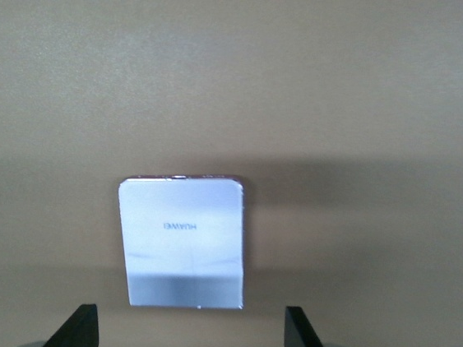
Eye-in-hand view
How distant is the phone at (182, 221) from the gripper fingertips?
5.2 cm.
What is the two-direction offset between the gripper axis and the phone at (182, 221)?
0.9 cm to the left, 4.3 cm up.
